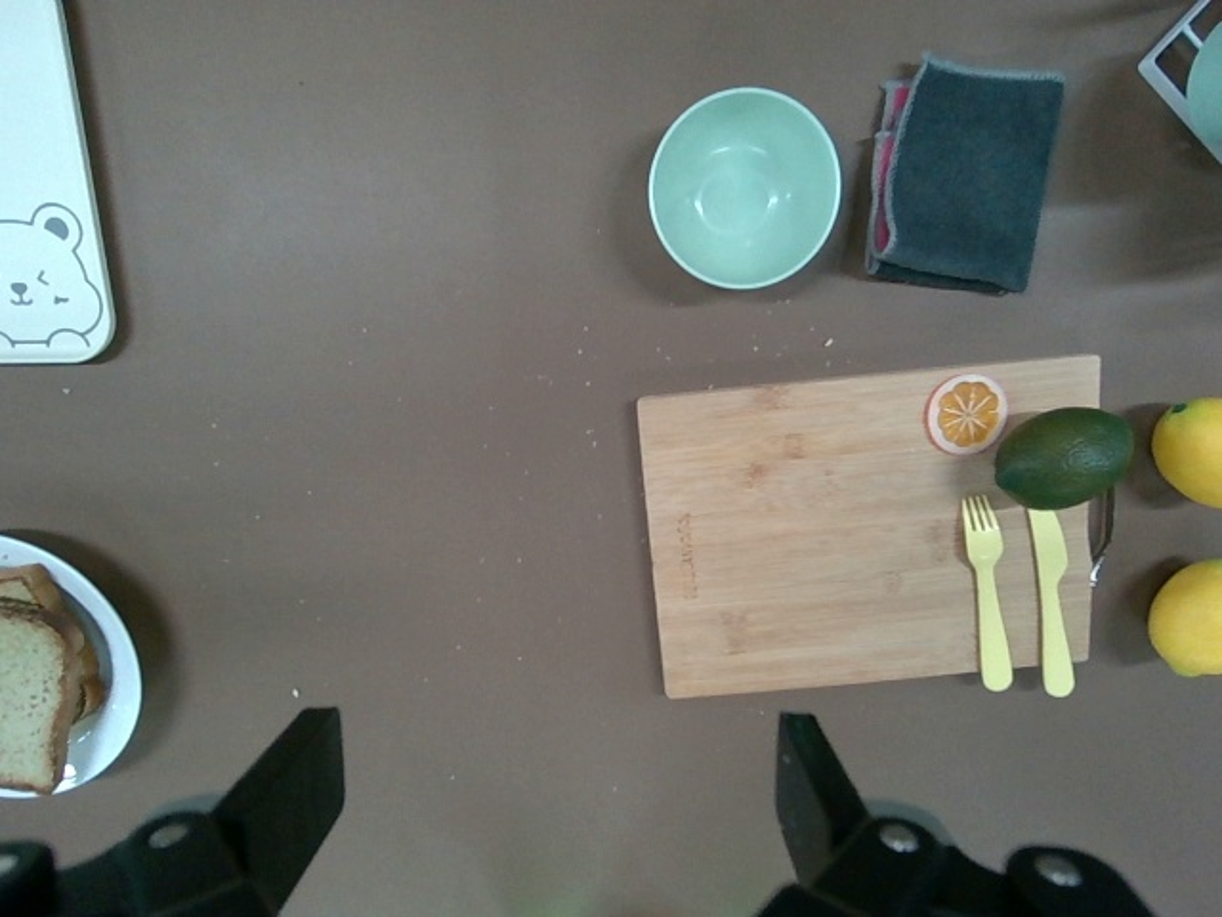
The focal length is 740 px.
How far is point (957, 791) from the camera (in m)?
0.604
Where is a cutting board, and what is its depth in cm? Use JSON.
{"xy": [812, 568], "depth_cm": 55.2}
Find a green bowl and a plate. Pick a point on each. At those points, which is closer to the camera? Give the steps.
Green bowl: pixel (745, 176), depth: about 49.3 cm
Plate: pixel (100, 736), depth: about 58.2 cm
Comparison: 49.3 < 58.2
Closer to the camera: green bowl
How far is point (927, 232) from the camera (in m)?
0.484
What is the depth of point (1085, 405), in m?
0.519
